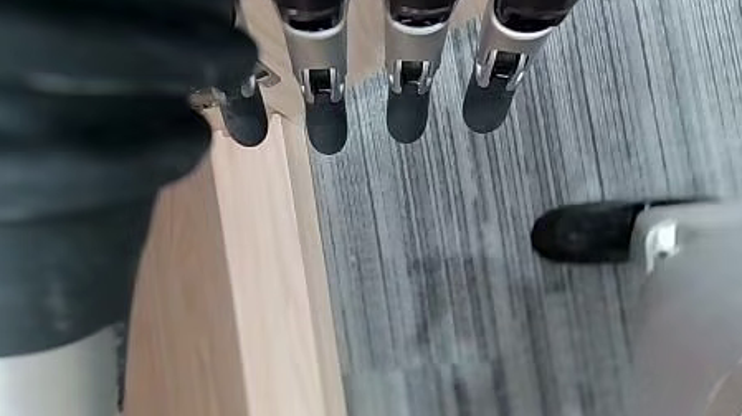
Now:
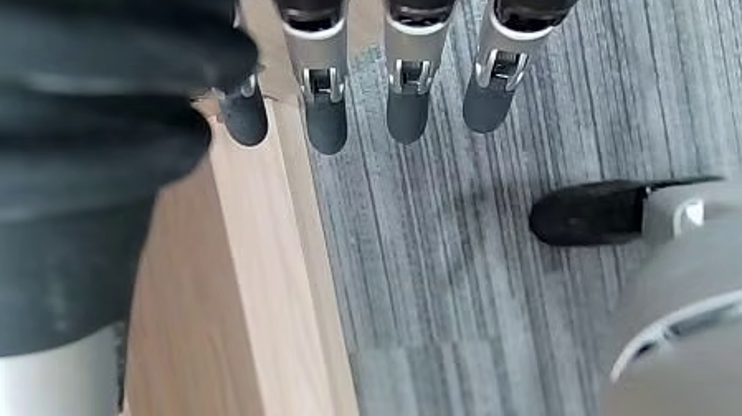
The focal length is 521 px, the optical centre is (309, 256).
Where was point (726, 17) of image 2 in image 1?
[717, 56]
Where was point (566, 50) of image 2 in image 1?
[568, 79]
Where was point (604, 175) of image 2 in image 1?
[604, 198]
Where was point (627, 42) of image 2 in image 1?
[625, 74]
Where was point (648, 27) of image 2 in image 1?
[645, 61]
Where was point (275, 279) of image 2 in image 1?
[273, 289]
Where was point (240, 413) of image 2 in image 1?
out of view
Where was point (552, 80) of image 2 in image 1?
[555, 106]
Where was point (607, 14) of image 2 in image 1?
[607, 47]
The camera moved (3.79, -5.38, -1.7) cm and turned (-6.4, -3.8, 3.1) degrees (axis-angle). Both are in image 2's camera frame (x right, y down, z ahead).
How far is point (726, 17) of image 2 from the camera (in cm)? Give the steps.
In image 1: (717, 56)
Lens distortion: small
Without the rotation = (717, 56) rotated by (6.4, 3.8, -3.1) degrees = (787, -54)
Disparity in y = -54 - 17 = -71 px
Pixels from centre = -54 - 256 = -310 px
Depth = (focal length * move down - pixels from centre * move ahead) / disparity = (521 * (-5.38) - (-310) * (-1.7)) / (-71) = (-2802.98 - 527) / (-71) = -3329.98 / (-71) = 46.9 cm
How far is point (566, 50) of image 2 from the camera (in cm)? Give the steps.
In image 1: (568, 79)
Lens distortion: small
Without the rotation = (568, 79) rotated by (6.4, 3.8, -3.1) degrees = (614, -13)
Disparity in y = -13 - 50 = -63 px
Pixels from centre = -13 - 256 = -269 px
Depth = (focal length * move down - pixels from centre * move ahead) / disparity = (521 * (-5.38) - (-269) * (-1.7)) / (-63) = (-2802.98 - 457.3) / (-63) = -3260.28 / (-63) = 51.8 cm
